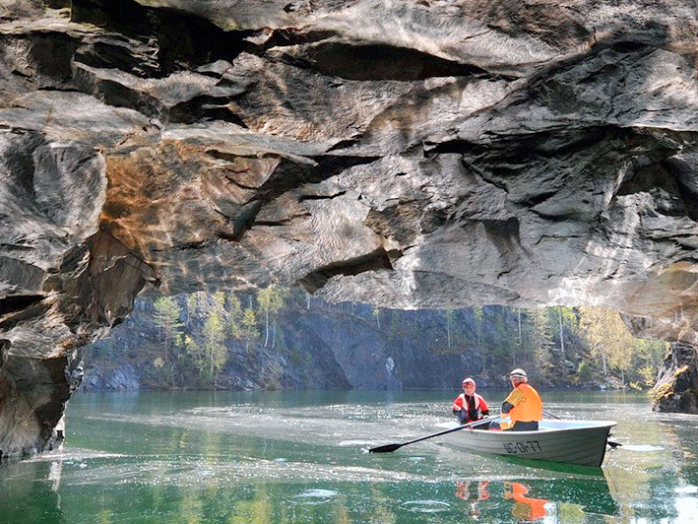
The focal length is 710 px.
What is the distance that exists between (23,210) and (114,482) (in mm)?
4979

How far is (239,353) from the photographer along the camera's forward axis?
5855cm

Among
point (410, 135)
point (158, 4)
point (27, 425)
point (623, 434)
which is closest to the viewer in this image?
point (158, 4)

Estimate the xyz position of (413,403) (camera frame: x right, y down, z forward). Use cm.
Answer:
(316, 688, 3475)

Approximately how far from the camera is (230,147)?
698cm

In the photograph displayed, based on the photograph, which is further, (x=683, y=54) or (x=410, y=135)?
(x=410, y=135)

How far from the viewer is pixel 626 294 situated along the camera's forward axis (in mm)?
9743

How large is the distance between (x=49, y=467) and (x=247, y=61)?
893 centimetres

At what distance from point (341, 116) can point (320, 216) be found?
7.54 feet

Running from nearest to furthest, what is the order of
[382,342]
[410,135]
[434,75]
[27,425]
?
[434,75], [410,135], [27,425], [382,342]

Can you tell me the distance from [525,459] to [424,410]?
16.6 m

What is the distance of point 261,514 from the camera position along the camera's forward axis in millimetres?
7976

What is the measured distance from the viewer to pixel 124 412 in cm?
2578

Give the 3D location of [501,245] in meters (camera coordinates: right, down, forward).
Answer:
(1.86, -0.20, 8.65)

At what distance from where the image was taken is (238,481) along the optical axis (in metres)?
10.3

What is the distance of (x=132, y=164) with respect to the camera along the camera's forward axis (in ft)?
24.0

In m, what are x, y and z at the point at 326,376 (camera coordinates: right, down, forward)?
(-1.98, 10.07, 62.78)

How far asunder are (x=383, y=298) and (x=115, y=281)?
3768mm

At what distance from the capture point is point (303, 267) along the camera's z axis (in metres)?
9.61

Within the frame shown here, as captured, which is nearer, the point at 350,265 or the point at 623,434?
the point at 350,265

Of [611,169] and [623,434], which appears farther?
[623,434]

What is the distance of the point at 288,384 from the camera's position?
191 ft

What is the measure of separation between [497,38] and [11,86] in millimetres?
3638
